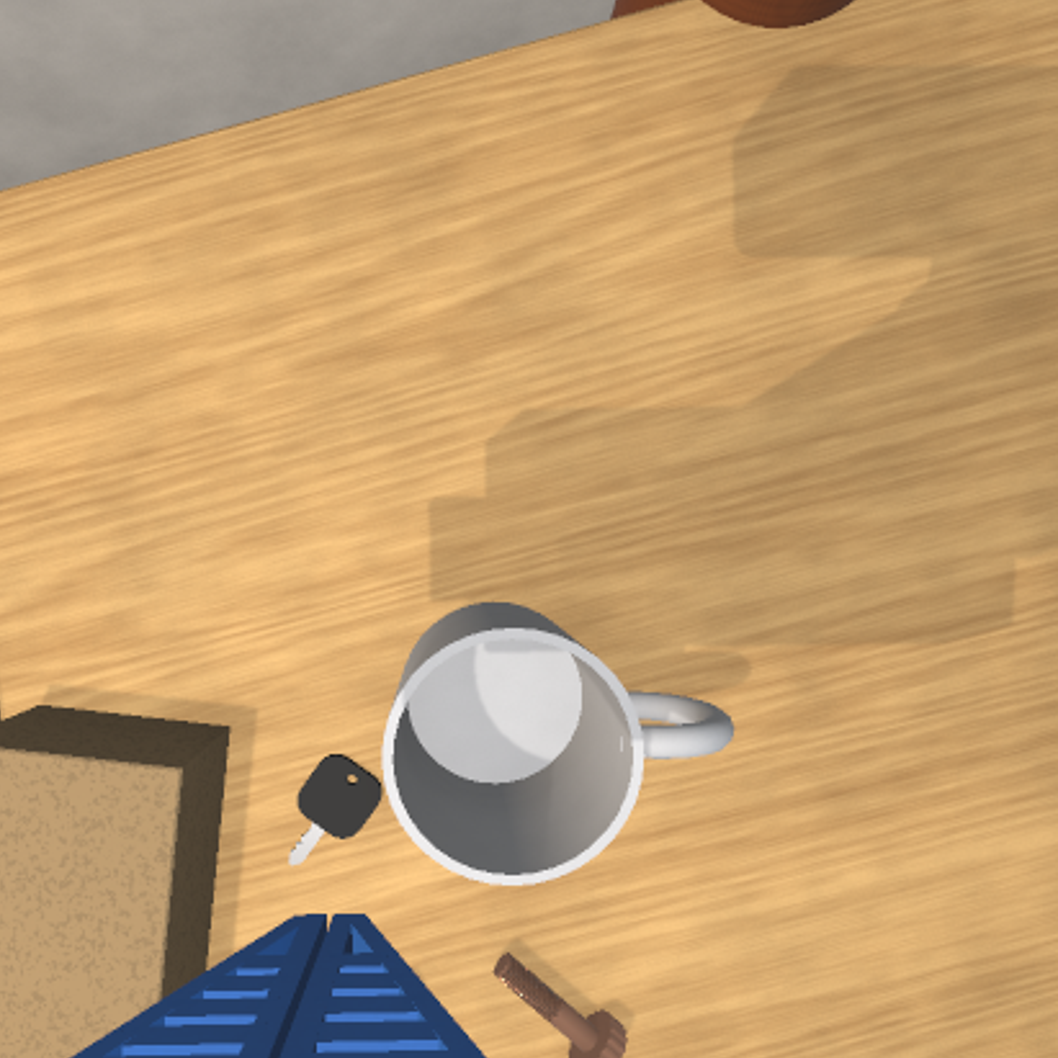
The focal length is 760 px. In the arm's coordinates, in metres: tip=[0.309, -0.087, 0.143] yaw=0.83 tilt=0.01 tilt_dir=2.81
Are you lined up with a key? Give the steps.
Key: at (335, 801)
Where the gripper would land: (388, 756)
Offset right in the picture ≈ -0.027 m
Offset up in the picture ≈ -0.041 m
Picture right, in the arm's axes = (cos(yaw), sin(yaw)) = (cos(0.83), sin(0.83)) = (0.675, 0.738)
Picture up, in the arm's axes = (-sin(yaw), cos(yaw)) = (-0.738, 0.675)
Move = offset right × picture right + offset up × picture up = -0.027 × (0.675, 0.738) + (-0.041) × (-0.738, 0.675) = (0.012, -0.048) m
Target = tip + move = (0.309, -0.087) + (0.012, -0.048) = (0.321, -0.135) m
Length of the move = √(0.012² + (-0.048)²) = 0.049 m
Lined up (within 0.02 m)? 0.049 ≥ 0.02, so no
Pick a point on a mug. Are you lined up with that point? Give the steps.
Mug: at (523, 745)
Where the gripper would land: (388, 756)
Offset right in the picture ≈ 0.045 m
Offset up in the picture ≈ -0.020 m
Picture right, in the arm's axes = (cos(yaw), sin(yaw)) = (cos(0.83), sin(0.83)) = (0.675, 0.738)
Picture up, in the arm's axes = (-sin(yaw), cos(yaw)) = (-0.738, 0.675)
Move = offset right × picture right + offset up × picture up = 0.045 × (0.675, 0.738) + (-0.020) × (-0.738, 0.675) = (0.045, 0.020) m
Target = tip + move = (0.309, -0.087) + (0.045, 0.020) = (0.354, -0.067) m
Length of the move = √(0.045² + 0.020²) = 0.049 m
Lined up (within 0.02 m)? 0.049 ≥ 0.02, so no
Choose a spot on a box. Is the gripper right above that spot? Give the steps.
Box: at (68, 884)
Where the gripper would land: (388, 756)
Offset right in the picture ≈ -0.105 m
Offset up in the picture ≈ -0.047 m
Picture right, in the arm's axes = (cos(yaw), sin(yaw)) = (cos(0.83), sin(0.83)) = (0.675, 0.738)
Picture up, in the arm's axes = (-sin(yaw), cos(yaw)) = (-0.738, 0.675)
Move = offset right × picture right + offset up × picture up = -0.105 × (0.675, 0.738) + (-0.047) × (-0.738, 0.675) = (-0.036, -0.109) m
Target = tip + move = (0.309, -0.087) + (-0.036, -0.109) = (0.273, -0.196) m
Length of the move = √((-0.036)² + (-0.109)²) = 0.115 m
Lined up (within 0.02 m)? 0.115 ≥ 0.02, so no
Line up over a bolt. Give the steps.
Bolt: at (588, 1036)
Where the gripper would land: (388, 756)
Offset right in the picture ≈ 0.067 m
Offset up in the picture ≈ -0.128 m
Picture right, in the arm's axes = (cos(yaw), sin(yaw)) = (cos(0.83), sin(0.83)) = (0.675, 0.738)
Picture up, in the arm's axes = (-sin(yaw), cos(yaw)) = (-0.738, 0.675)
Move = offset right × picture right + offset up × picture up = 0.067 × (0.675, 0.738) + (-0.128) × (-0.738, 0.675) = (0.140, -0.037) m
Target = tip + move = (0.309, -0.087) + (0.140, -0.037) = (0.449, -0.124) m
Length of the move = √(0.140² + (-0.037)²) = 0.145 m
Lined up already (within 0.02 m)? 0.145 ≥ 0.02, so no
